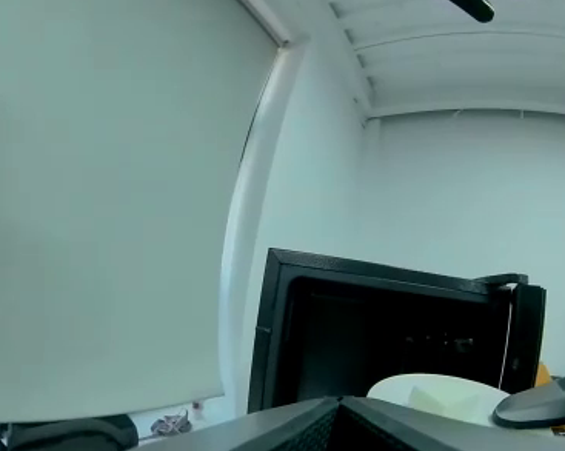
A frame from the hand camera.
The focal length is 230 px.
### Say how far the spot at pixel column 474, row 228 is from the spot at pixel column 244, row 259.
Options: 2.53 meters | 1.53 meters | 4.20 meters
1.53 meters

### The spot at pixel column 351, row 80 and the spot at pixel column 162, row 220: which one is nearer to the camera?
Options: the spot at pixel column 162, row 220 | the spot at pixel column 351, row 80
the spot at pixel column 162, row 220

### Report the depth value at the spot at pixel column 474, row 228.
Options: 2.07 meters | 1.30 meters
1.30 meters

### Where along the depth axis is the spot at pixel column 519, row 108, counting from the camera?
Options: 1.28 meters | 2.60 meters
1.28 meters

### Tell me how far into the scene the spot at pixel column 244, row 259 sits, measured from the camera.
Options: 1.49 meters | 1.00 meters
1.00 meters

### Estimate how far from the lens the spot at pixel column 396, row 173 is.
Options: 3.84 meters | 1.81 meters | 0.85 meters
1.81 meters

